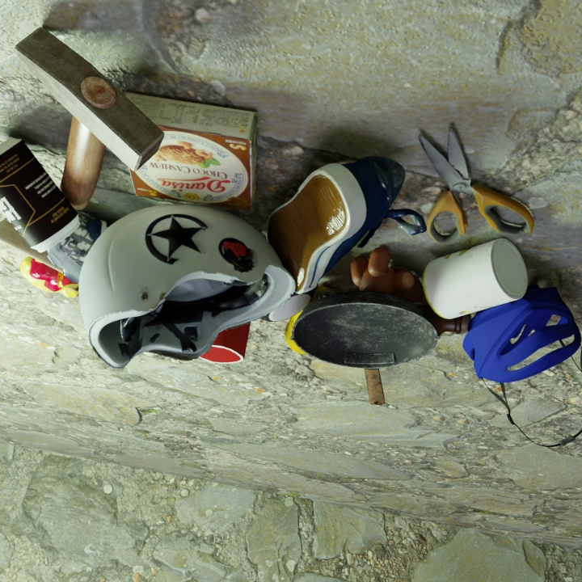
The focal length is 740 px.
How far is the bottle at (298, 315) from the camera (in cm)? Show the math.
Edge pixels: (321, 286), (295, 352)
True size across the line of sight: about 11.1 cm
Apparent size = sqrt((321 - 295)^2 + (352 - 286)^2) = 71 px
Depth = focal length * true size / apparent size = 740 * 11.1 / 71 = 115.7 cm
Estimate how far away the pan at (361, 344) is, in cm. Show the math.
Edge pixels: (284, 332), (437, 338)
True size across the line of sight: about 22.9 cm
Apparent size = sqrt((437 - 284)^2 + (338 - 332)^2) = 153 px
Depth = focal length * true size / apparent size = 740 * 22.9 / 153 = 110.8 cm
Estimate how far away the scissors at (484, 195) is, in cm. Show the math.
Edge pixels: (450, 123), (449, 238)
True size across the line of sight: about 13.0 cm
Apparent size = sqrt((450 - 449)^2 + (238 - 123)^2) = 115 px
Depth = focal length * true size / apparent size = 740 * 13.0 / 115 = 83.7 cm
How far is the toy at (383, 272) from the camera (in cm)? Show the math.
Edge pixels: (350, 267), (421, 283)
True size across the line of sight: about 10.2 cm
Apparent size = sqrt((421 - 350)^2 + (283 - 267)^2) = 73 px
Depth = focal length * true size / apparent size = 740 * 10.2 / 73 = 103.4 cm
